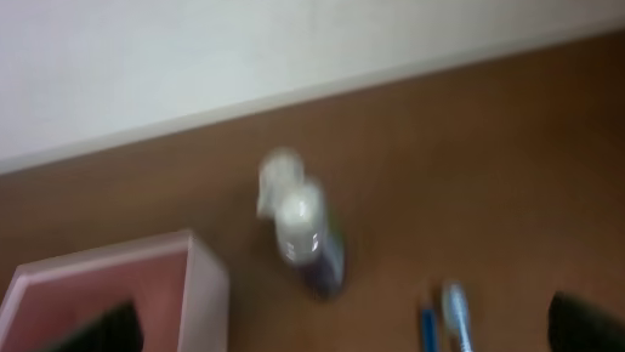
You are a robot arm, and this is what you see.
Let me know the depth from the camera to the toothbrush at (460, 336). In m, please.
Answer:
0.337 m
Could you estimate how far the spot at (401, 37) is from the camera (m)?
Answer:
0.566 m
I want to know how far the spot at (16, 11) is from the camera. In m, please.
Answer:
0.504 m
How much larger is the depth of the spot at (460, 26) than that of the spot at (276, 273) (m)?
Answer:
0.118 m
